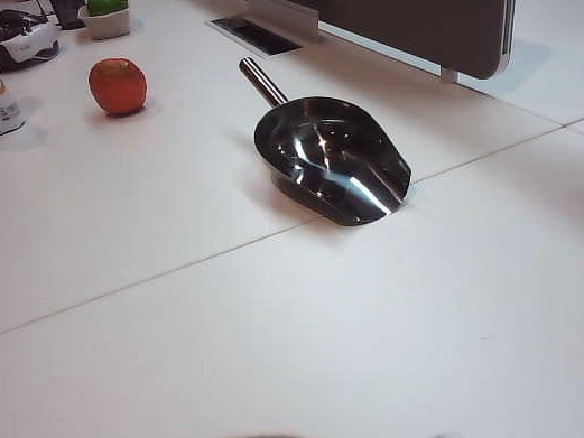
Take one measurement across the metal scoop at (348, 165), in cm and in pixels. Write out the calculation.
Physical size: about 16.3 cm
Edges: (257, 123), (406, 192)
Size in the image = sqrt((406 - 257)^2 + (192 - 123)^2) = 164 px
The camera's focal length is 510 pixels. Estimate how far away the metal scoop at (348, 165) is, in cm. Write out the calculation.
Depth = focal length * physical size / size in the image = 510 * 16.3 / 164 = 50.7 cm
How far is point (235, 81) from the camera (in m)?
0.79
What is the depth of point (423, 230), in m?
0.44
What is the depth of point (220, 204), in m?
0.49
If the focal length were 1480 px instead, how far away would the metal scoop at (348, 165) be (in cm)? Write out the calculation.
Depth = focal length * physical size / size in the image = 1480 * 16.3 / 164 = 147.1 cm
